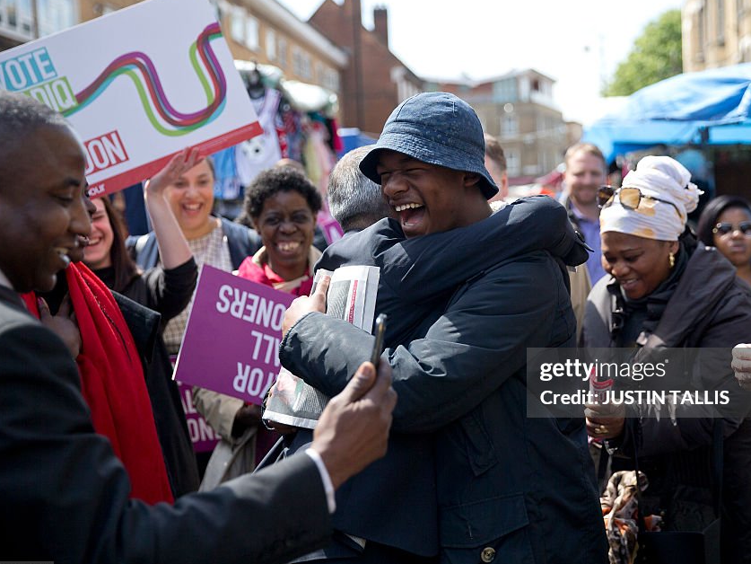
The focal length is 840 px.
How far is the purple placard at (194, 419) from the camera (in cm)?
417.6
